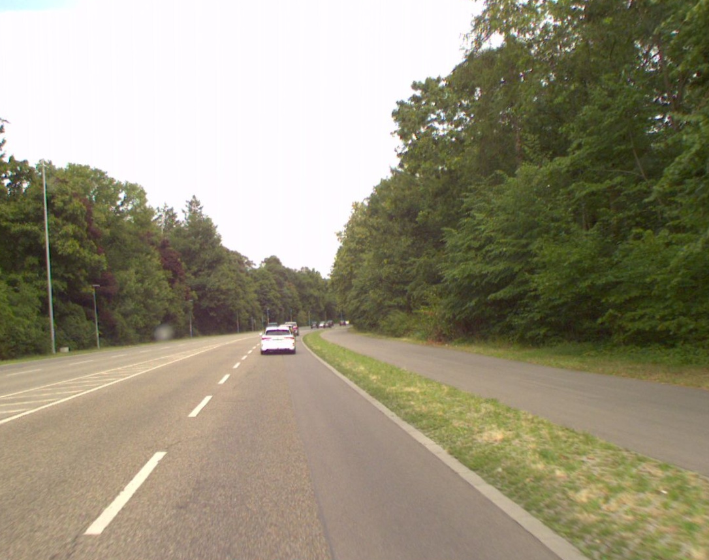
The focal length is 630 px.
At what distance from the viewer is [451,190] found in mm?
48225

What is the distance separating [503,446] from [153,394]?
8.71m

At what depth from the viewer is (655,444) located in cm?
755

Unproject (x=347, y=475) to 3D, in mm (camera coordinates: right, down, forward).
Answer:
(-97, 1907, 6165)

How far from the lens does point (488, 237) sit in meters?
28.3

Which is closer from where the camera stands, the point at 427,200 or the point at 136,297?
the point at 427,200

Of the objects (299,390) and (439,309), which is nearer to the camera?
(299,390)

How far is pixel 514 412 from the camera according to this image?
10.1 meters

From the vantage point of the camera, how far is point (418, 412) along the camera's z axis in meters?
10.5

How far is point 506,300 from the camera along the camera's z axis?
2860 centimetres

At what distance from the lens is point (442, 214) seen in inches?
1712

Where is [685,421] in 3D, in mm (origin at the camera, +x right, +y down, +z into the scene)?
(4267, 1869, 8907)

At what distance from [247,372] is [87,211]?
4102cm

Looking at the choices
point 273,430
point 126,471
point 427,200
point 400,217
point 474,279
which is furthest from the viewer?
point 400,217

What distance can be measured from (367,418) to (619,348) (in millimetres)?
11250

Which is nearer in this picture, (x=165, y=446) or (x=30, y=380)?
(x=165, y=446)

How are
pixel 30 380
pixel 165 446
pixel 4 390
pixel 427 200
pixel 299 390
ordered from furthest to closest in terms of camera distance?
1. pixel 427 200
2. pixel 30 380
3. pixel 4 390
4. pixel 299 390
5. pixel 165 446

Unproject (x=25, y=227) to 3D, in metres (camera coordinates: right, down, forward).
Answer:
(-23.95, -3.81, 43.40)

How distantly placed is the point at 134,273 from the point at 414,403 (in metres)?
57.7

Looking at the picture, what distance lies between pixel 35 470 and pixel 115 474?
971mm

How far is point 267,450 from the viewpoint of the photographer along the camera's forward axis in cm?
741

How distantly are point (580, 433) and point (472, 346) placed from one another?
19560 mm

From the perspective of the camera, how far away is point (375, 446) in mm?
7764
